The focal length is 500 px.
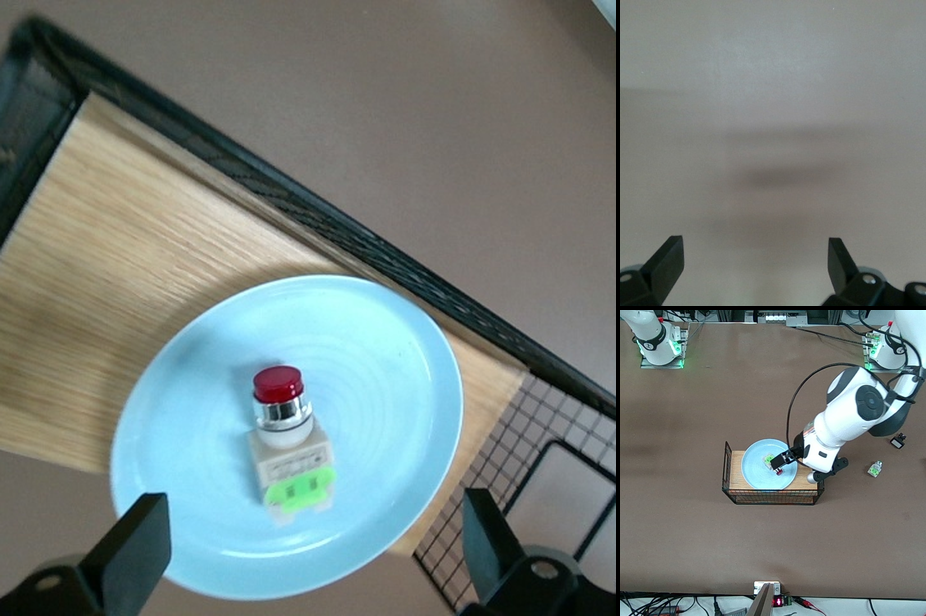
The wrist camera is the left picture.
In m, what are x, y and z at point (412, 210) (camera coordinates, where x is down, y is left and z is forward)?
(-0.087, -0.093, 0.437)

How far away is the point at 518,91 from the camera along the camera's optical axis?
1.429 ft

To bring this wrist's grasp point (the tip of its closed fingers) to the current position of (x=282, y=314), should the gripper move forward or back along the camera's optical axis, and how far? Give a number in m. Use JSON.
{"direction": "forward", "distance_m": 0.081}

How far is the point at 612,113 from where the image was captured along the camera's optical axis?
1.559 feet

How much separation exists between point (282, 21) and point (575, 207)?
341 millimetres

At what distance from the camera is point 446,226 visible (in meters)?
0.453

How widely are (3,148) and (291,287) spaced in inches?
4.90

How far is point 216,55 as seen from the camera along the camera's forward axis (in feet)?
1.163

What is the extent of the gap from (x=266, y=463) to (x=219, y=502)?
50mm

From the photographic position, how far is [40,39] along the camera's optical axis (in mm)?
119

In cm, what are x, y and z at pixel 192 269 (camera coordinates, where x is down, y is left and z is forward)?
(-1.8, 5.2, 22.9)

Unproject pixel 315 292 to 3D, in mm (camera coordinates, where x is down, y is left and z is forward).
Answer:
(-8, -4, 243)

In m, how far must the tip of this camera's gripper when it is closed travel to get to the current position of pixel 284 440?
0.075

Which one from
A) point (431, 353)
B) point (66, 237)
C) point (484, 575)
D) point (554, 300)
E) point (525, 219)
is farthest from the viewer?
point (554, 300)

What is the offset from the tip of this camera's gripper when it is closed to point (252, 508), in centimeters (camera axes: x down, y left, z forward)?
(4.6, 3.4, 10.9)

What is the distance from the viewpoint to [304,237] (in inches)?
9.50

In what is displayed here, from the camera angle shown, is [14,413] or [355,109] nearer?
[14,413]

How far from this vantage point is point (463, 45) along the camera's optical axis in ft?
1.335

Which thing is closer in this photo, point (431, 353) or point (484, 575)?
point (484, 575)

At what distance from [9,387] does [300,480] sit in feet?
0.441

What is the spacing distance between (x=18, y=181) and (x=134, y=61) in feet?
0.594

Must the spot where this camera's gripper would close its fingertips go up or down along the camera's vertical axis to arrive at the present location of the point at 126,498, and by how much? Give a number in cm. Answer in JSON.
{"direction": "down", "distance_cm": 2.3}

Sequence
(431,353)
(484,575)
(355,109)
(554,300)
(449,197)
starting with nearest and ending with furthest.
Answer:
(484,575) → (431,353) → (355,109) → (449,197) → (554,300)

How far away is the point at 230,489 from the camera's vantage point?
26.6cm

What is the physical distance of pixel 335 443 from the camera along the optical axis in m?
0.280

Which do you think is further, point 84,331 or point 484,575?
point 84,331

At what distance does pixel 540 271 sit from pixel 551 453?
252 millimetres
